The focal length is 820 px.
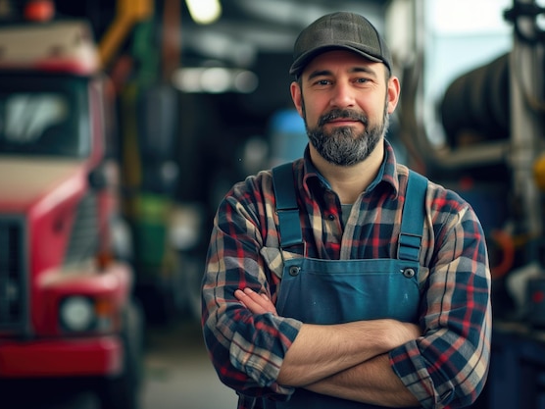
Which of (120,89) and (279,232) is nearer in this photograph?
(279,232)

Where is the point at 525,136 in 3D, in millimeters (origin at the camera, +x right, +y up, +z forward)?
(1204, 321, 3893)

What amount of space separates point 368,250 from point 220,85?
18861 millimetres

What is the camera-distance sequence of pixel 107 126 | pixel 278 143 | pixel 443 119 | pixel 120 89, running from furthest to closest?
pixel 278 143, pixel 120 89, pixel 107 126, pixel 443 119

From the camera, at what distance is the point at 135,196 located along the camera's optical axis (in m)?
8.26

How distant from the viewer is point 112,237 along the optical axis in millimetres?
5824

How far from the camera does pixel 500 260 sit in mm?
4039

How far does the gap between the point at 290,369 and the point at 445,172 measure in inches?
144

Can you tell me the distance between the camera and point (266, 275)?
1964 mm

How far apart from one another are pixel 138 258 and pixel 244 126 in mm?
9801

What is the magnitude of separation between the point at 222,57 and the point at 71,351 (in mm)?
14637

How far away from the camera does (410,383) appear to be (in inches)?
72.0

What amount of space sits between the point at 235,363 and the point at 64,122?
3691 millimetres

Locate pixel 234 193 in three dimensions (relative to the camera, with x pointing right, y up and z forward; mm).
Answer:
(-94, 27, 2049)

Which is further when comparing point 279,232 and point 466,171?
point 466,171

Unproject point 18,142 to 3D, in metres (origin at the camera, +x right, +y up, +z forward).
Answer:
(-1.60, 0.39, 5.14)

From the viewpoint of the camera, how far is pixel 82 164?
205 inches

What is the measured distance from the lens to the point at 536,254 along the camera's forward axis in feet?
12.7

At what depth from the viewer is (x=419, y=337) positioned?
1.85 m

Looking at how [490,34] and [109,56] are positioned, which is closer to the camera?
[490,34]

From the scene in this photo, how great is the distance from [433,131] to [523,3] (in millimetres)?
2240

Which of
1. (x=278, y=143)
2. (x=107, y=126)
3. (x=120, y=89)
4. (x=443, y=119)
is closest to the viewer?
(x=443, y=119)

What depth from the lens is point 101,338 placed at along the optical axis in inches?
183
